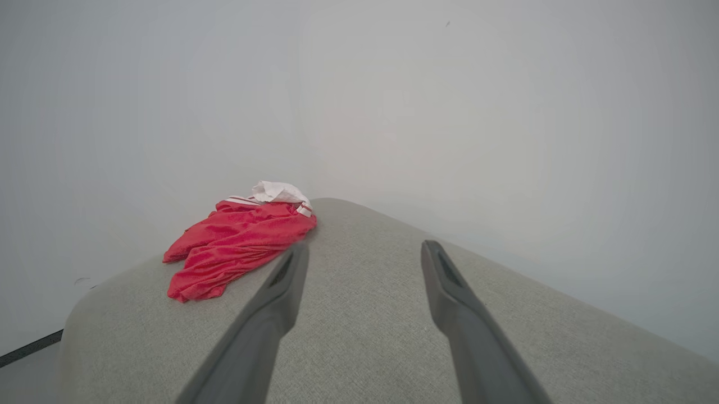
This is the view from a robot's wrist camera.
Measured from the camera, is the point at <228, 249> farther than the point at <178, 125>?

no

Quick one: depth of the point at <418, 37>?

The point at <418, 37> sits 53 centimetres from the camera.

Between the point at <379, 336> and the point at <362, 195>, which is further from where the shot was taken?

Looking at the point at <362, 195> and the point at <379, 336>, the one further back is the point at <362, 195>.

